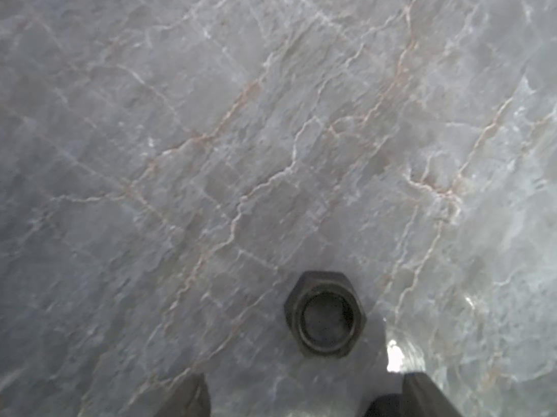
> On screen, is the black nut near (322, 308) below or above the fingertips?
above
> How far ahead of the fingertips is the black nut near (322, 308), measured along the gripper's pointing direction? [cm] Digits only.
1.7
